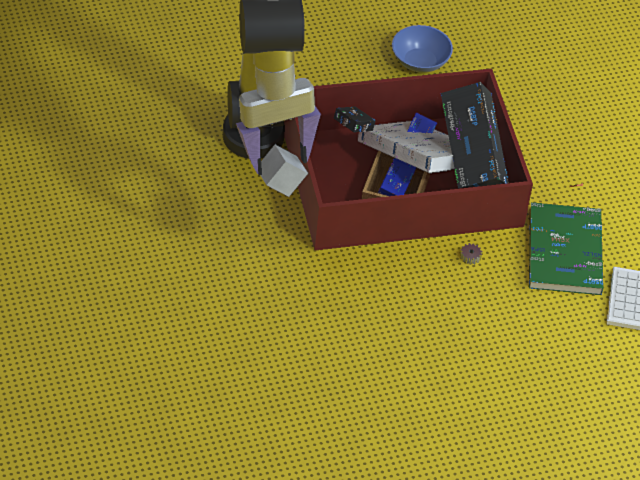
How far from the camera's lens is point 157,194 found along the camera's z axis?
13.718ft

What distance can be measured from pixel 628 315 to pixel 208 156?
2.778 feet

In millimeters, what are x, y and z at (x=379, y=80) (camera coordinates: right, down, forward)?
(112, -302, 4247)

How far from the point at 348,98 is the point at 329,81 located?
15.6 cm

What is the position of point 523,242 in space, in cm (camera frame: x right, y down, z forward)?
(37.8, 0.5, 416.7)

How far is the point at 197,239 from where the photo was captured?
4.12 meters

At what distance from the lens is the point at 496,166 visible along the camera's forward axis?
13.375 ft

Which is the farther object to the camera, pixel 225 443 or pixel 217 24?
pixel 217 24

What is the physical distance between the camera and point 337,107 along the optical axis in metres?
4.27

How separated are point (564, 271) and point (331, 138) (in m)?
0.53

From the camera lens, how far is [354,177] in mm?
4239

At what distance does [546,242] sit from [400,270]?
27.9 centimetres

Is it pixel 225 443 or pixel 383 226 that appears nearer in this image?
pixel 225 443

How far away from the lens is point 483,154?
161.09 inches

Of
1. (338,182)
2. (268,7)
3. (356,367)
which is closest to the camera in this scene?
(268,7)

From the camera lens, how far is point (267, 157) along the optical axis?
12.707 ft

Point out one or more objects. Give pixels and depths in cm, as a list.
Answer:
- book (565, 248): 413.8 cm
- bowl (422, 48): 447.6 cm

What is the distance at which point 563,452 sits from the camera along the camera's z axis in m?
3.86
